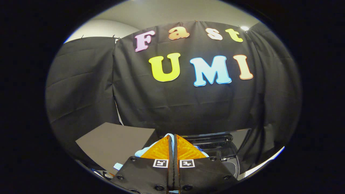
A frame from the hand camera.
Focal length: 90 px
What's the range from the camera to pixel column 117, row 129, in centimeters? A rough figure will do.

35 cm

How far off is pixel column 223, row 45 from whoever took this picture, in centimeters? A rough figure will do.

61 cm

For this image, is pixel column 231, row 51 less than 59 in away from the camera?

yes

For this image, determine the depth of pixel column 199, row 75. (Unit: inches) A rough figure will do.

29 in

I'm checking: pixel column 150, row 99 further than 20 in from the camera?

yes

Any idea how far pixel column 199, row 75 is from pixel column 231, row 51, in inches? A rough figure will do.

18 in

